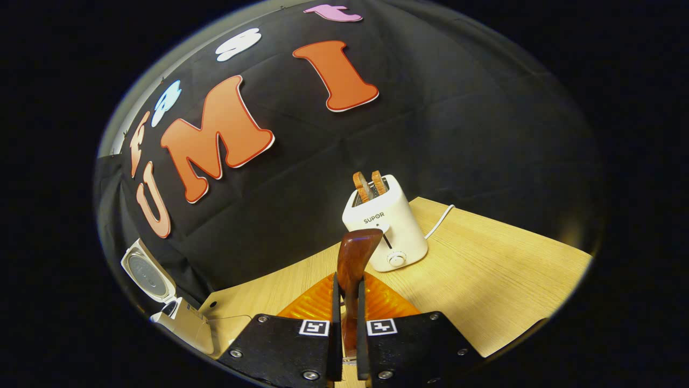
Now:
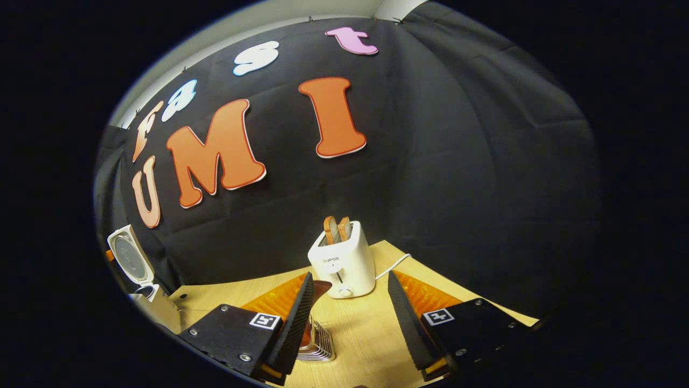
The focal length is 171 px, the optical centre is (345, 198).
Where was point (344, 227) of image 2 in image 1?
[378, 178]
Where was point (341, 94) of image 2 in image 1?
[339, 52]
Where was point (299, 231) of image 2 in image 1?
[325, 200]
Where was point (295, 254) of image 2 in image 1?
[326, 227]
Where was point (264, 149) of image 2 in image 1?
[267, 115]
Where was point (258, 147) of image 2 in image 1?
[261, 115]
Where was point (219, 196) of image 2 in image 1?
[226, 178]
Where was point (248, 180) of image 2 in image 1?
[256, 151]
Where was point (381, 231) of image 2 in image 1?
[413, 188]
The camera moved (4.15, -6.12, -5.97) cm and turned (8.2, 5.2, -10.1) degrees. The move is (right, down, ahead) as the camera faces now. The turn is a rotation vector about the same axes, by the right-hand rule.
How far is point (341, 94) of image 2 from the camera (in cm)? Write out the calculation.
Same point in image 1: (339, 52)
Lens distortion: too large to triangulate
Depth ≈ 45.4 cm
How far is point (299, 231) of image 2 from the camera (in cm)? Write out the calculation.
Same point in image 1: (325, 200)
Lens distortion: too large to triangulate
Depth ≈ 52.1 cm
